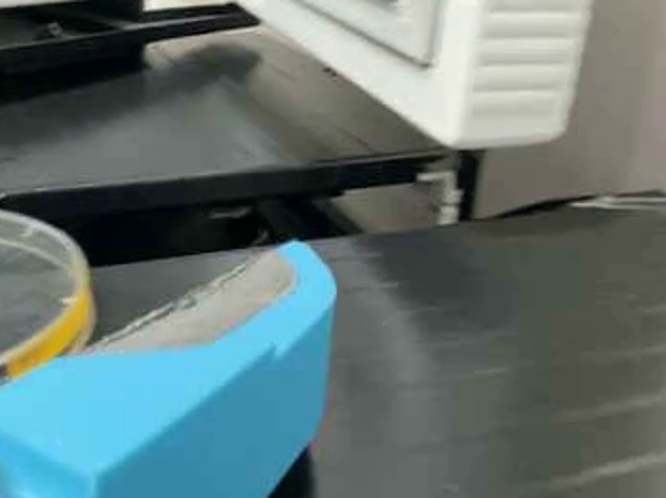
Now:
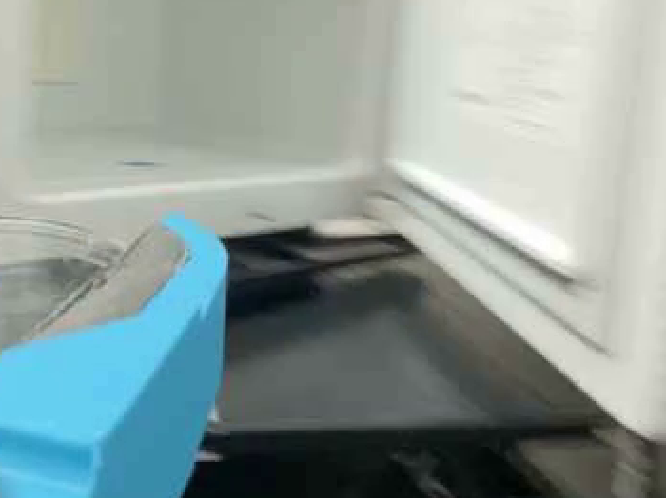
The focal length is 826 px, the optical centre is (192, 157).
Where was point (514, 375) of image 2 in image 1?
[337, 123]
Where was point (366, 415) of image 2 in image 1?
[178, 170]
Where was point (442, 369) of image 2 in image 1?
[264, 124]
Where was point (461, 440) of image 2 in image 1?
[278, 186]
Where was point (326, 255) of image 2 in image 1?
[149, 26]
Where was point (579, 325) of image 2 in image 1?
[396, 42]
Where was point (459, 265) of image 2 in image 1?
[283, 16]
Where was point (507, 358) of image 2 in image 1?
[331, 110]
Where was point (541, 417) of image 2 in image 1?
[361, 158]
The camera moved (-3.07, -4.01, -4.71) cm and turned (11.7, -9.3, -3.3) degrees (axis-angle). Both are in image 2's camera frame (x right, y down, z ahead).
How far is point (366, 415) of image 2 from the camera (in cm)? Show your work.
Match in image 1: (178, 170)
Lens distortion: small
Corrected for the turn = (178, 170) rotated by (-11.7, 9.3, 3.3) degrees = (309, 346)
Parallax in y = 346 - 415 = -69 px
Pixels from centre = 346 - 157 = 189 px
Depth = (focal length * move down - pixels from centre * move ahead) / parallax = (826 * (-4.01) - 189 * (-4.71)) / (-69) = (-3312.26 - (-890.19)) / (-69) = -2422.07 / (-69) = 35.1 cm
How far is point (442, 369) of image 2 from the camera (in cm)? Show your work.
Match in image 1: (264, 124)
Lens distortion: small
Corrected for the turn = (264, 124) rotated by (-11.7, 9.3, 3.3) degrees = (401, 304)
Parallax in y = 304 - 369 = -65 px
Pixels from centre = 304 - 157 = 147 px
Depth = (focal length * move down - pixels from centre * move ahead) / parallax = (826 * (-4.01) - 147 * (-4.71)) / (-65) = (-3312.26 - (-692.37)) / (-65) = -2619.89 / (-65) = 40.3 cm
